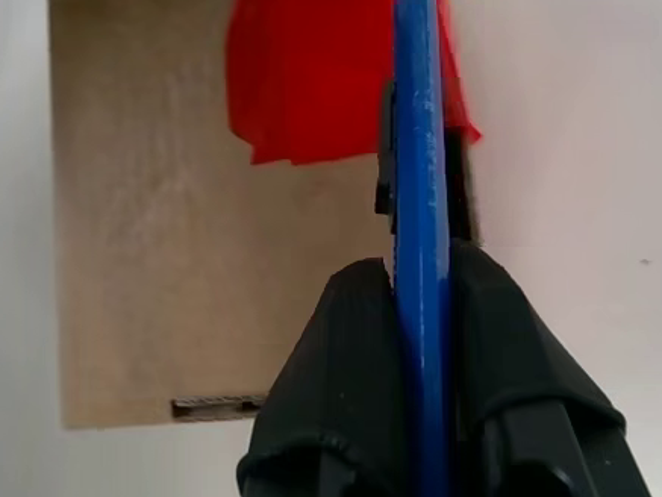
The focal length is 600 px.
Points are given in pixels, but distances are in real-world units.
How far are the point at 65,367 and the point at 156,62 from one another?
0.228 ft

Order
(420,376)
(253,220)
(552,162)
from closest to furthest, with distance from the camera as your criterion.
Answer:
(420,376) → (253,220) → (552,162)

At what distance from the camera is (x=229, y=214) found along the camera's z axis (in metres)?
0.13

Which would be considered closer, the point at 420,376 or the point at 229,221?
the point at 420,376

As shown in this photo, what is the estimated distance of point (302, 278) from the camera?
0.409ft

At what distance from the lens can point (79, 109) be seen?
13.8cm

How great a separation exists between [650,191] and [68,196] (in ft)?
0.49

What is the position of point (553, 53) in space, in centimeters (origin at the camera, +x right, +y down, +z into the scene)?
(6.6, -5.8, 17.1)

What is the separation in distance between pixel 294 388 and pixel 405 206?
1.07 inches

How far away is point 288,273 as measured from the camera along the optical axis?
0.12 m

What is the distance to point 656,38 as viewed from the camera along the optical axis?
0.535 ft

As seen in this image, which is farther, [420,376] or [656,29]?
[656,29]

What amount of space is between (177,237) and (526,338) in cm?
8.7

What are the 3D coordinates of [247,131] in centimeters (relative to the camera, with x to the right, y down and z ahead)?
(-1.8, -2.5, 12.9)

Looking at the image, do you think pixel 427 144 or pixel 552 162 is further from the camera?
pixel 552 162

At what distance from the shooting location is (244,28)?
0.425ft

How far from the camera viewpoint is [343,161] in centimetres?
12.3

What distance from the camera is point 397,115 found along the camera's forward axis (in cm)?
8.3

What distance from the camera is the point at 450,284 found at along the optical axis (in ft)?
0.25

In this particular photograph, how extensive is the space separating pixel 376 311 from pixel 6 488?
0.20 metres

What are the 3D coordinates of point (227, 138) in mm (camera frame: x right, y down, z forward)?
(-22, -24, 130)

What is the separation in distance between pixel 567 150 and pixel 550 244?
0.091ft

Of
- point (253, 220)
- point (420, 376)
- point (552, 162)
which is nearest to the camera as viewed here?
point (420, 376)
